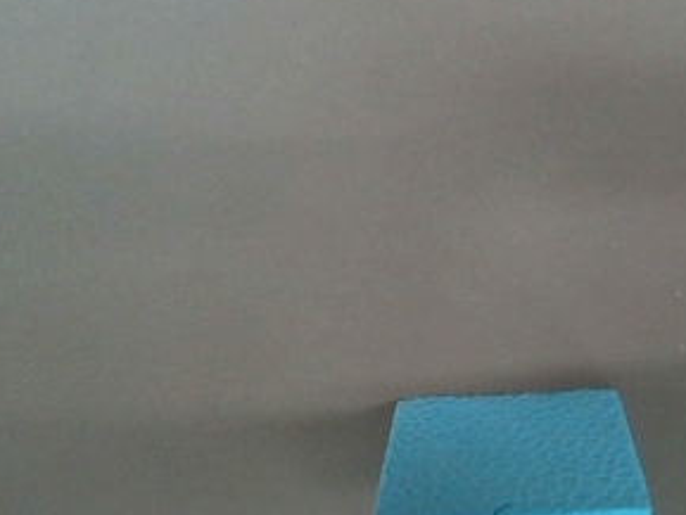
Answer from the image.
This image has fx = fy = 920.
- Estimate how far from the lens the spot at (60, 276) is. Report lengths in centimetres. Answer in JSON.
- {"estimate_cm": 25.3}
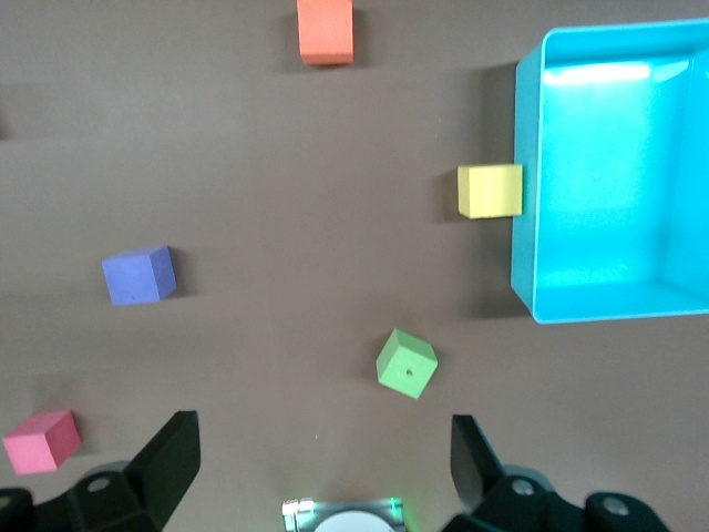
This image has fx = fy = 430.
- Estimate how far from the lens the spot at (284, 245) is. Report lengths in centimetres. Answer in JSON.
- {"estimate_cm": 58.9}
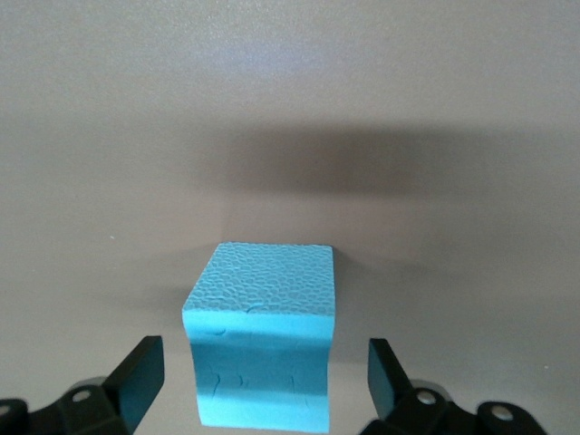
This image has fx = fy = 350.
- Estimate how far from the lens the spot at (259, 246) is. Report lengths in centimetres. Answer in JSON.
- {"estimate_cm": 18.9}
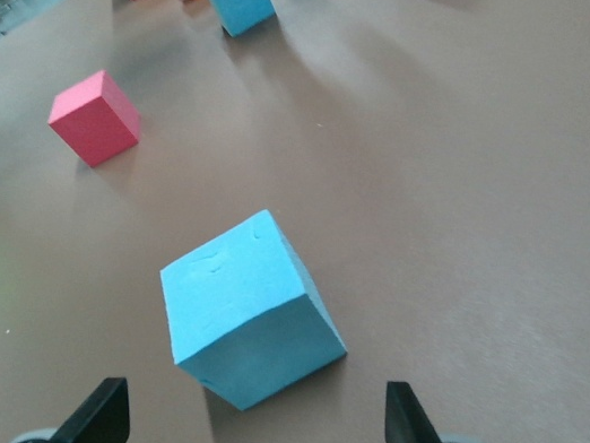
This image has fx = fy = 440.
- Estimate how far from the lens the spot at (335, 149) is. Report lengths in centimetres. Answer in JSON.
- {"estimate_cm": 32.2}
